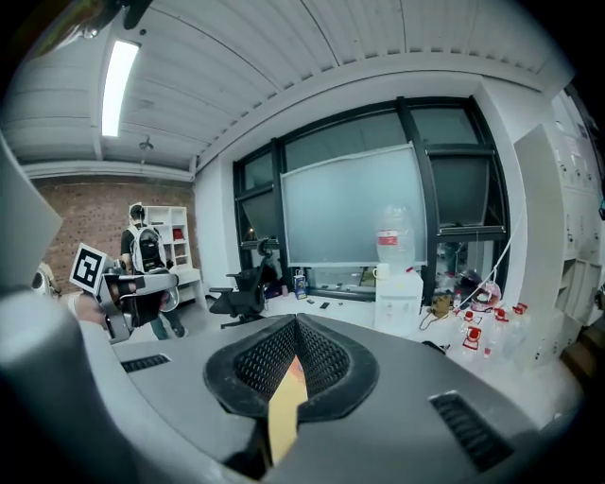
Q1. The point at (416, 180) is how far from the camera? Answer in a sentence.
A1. It's roughly 1.12m from the lens.

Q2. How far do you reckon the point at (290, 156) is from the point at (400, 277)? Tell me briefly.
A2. Just about 1.96m.

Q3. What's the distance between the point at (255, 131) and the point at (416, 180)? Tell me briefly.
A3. Close to 1.99m.

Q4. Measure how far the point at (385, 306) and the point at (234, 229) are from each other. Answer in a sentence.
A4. They're about 2.26m apart.

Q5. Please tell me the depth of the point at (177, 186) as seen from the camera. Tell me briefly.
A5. Depth: 2.20m.

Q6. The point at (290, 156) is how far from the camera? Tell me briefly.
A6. Somewhere near 1.85m.

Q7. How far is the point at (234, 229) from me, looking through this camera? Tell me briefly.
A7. 2.23m or so.

